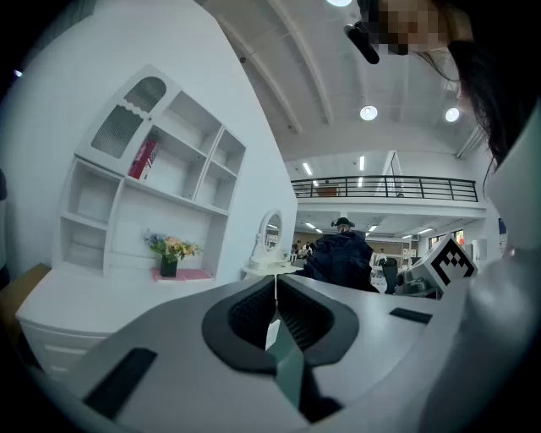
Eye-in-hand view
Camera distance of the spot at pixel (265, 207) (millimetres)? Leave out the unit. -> 1726
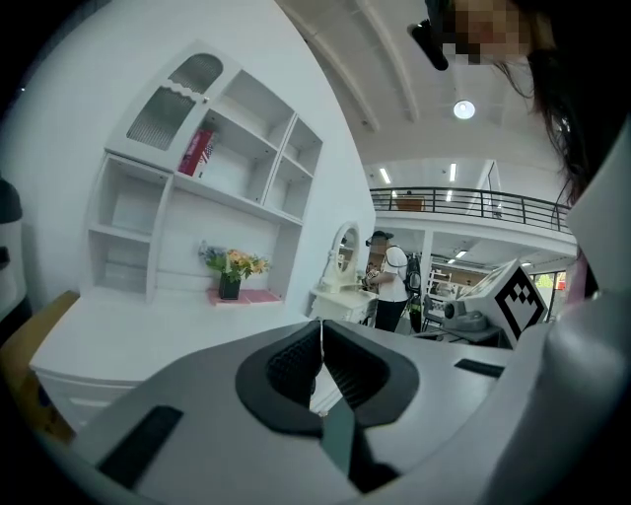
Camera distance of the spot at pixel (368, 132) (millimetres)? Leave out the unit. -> 4174
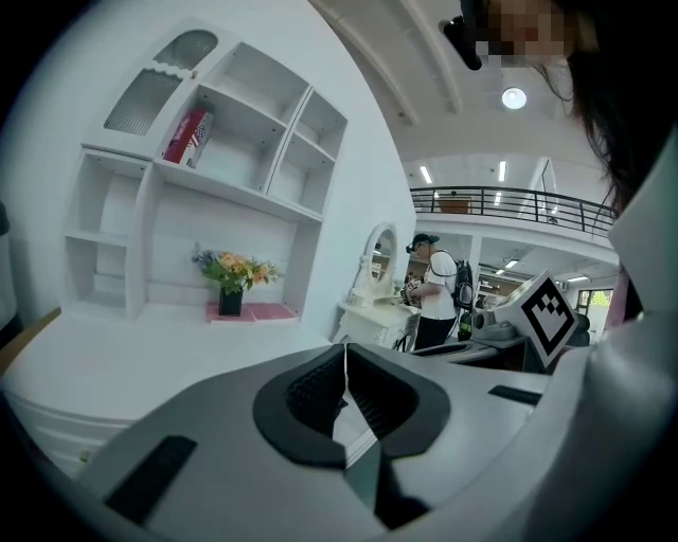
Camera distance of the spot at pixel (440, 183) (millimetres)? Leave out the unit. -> 4110
